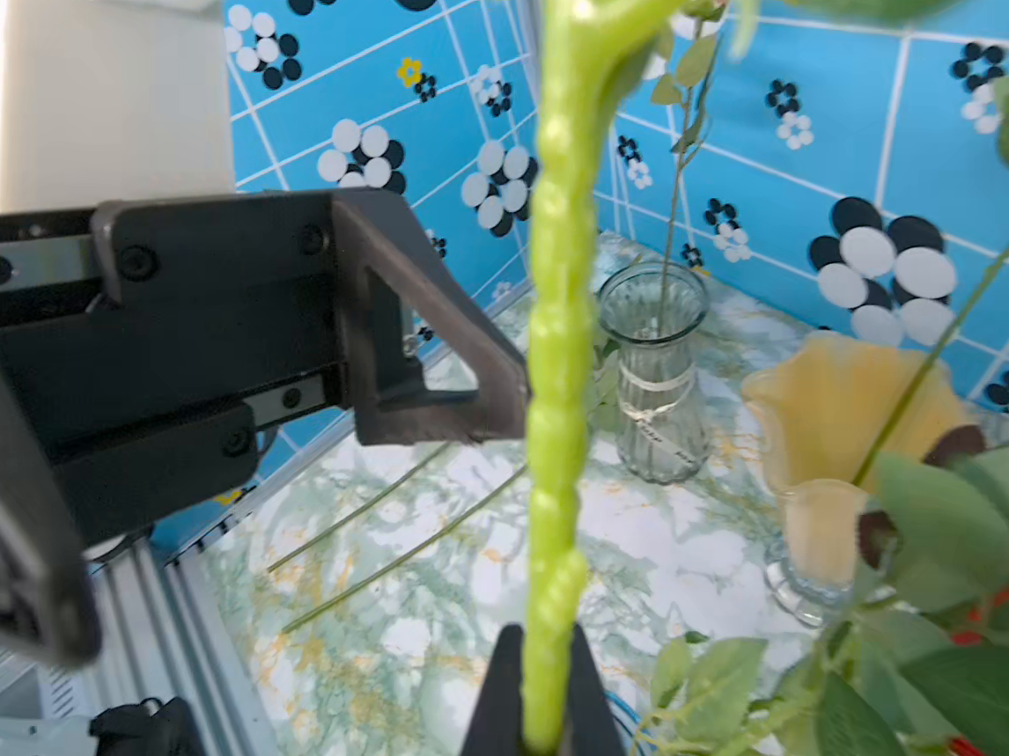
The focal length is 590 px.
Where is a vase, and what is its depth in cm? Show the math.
Location: (655, 304)
Edge pixels: (653, 263), (654, 482)
Size in the image = √((654 - 653)² + (482 - 263)²) = 219 px
True size ≈ 21.3 cm
Depth = focal length × true size / size in the image = 590 × 21.3 / 219 = 57.4 cm
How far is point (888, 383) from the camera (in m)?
0.417
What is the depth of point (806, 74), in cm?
56.9
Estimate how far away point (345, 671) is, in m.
0.555
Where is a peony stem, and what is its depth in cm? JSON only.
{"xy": [919, 378], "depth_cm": 40.1}
